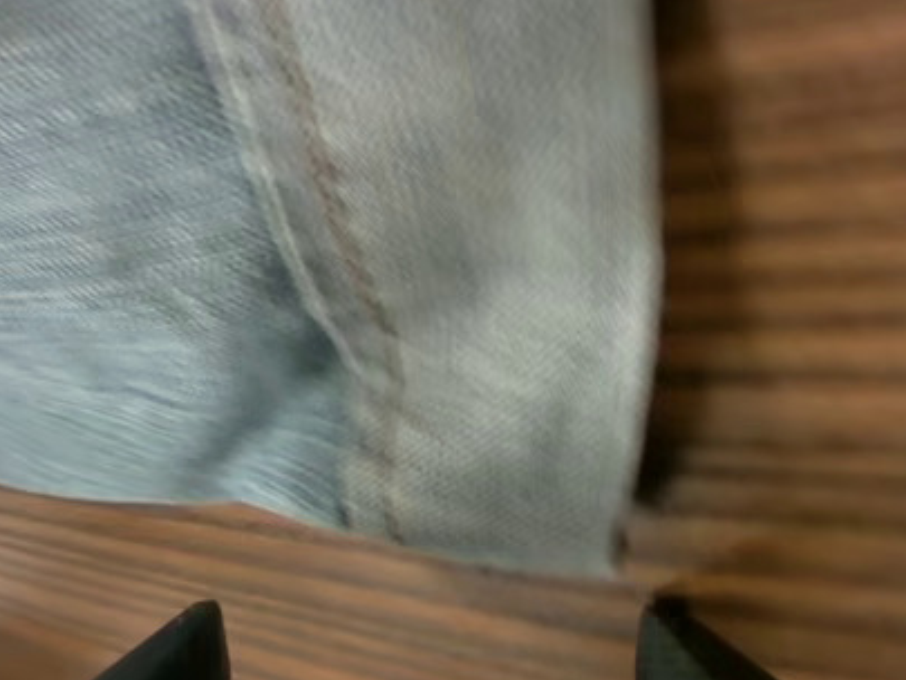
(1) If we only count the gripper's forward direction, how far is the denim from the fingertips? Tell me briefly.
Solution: Approx. 16 millimetres.
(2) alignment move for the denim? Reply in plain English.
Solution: 31 millimetres left and 50 millimetres up to line up with the denim.
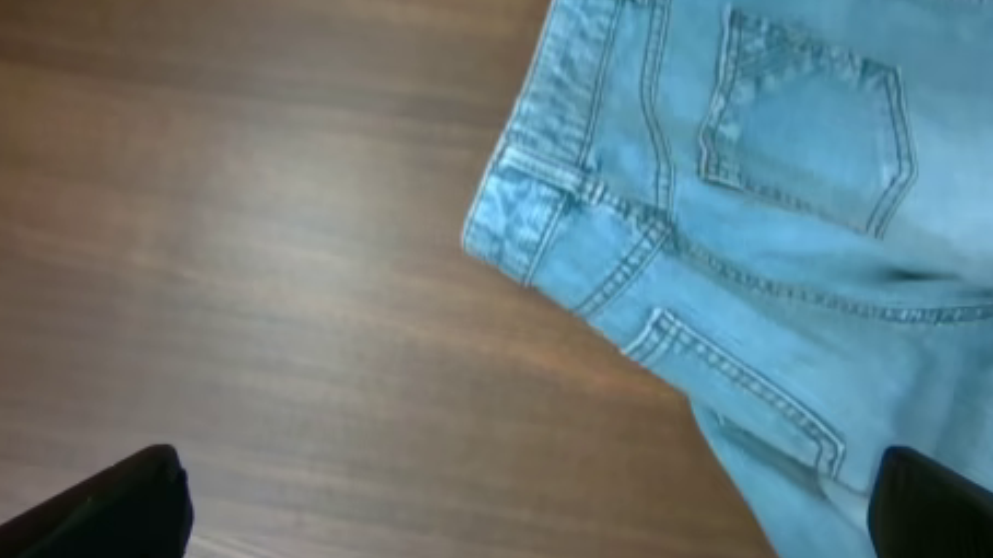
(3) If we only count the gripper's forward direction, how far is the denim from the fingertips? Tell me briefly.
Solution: Approx. 306 millimetres.
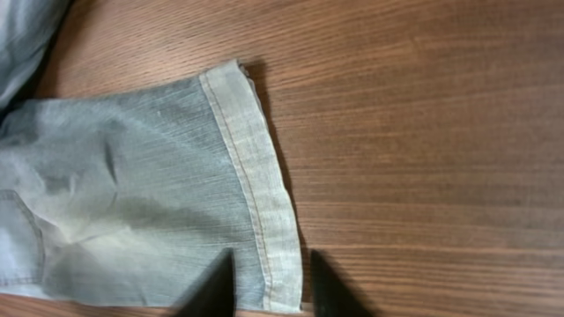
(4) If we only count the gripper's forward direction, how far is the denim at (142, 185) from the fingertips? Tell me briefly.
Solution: Approx. 158 millimetres.
